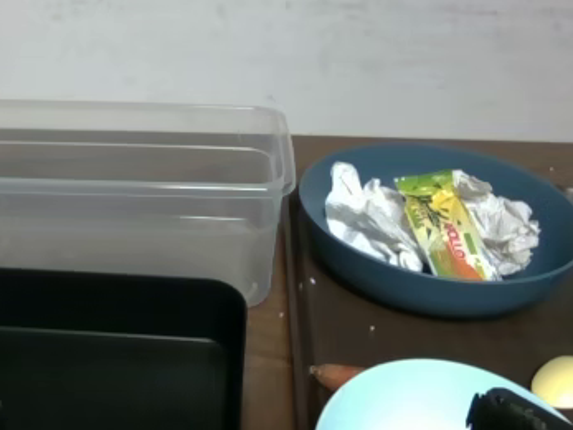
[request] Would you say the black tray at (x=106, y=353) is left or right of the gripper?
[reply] Left
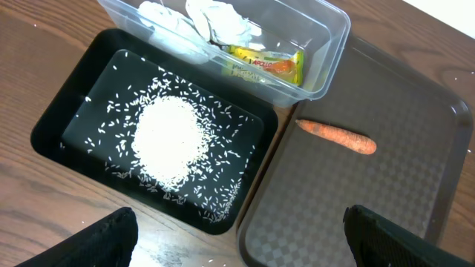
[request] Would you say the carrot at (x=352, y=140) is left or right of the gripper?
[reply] Right
